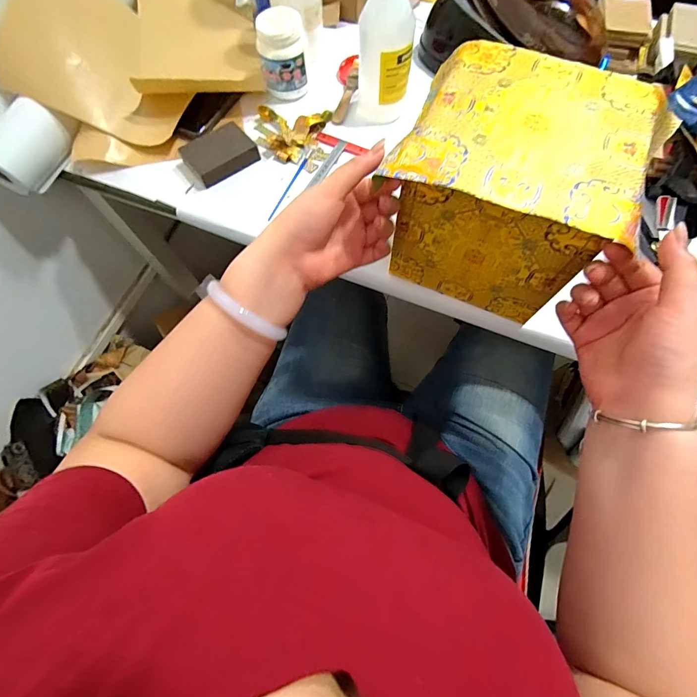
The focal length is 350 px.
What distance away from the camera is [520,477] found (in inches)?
19.02

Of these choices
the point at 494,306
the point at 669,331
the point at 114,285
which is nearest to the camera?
the point at 669,331

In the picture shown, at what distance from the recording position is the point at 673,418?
0.247 m

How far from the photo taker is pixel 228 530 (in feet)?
0.695

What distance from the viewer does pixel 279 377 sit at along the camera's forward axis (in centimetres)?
59.3

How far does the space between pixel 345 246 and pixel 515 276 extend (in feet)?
0.581

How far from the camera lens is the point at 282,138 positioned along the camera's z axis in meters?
0.522

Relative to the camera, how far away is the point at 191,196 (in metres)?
0.516

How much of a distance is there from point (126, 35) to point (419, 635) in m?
0.844

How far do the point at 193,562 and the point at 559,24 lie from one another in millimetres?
755

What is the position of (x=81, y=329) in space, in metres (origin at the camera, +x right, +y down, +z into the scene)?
(-0.583, -0.042, 0.758)

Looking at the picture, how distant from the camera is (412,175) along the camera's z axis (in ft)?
0.926

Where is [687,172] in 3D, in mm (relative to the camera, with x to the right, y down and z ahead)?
(420, -218, 430)

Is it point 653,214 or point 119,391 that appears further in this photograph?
point 653,214

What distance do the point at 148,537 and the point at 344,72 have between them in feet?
2.335

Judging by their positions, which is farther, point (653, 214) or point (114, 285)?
point (114, 285)

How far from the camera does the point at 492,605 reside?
0.214 m

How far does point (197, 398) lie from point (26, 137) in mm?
516

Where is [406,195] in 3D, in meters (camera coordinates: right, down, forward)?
(0.055, -0.144, 0.328)

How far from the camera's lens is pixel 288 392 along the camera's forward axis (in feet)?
1.865

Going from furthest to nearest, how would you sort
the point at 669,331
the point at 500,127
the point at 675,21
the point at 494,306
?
the point at 675,21 > the point at 494,306 > the point at 500,127 > the point at 669,331

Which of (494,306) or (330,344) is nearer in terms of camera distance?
(494,306)

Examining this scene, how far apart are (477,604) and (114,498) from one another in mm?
260
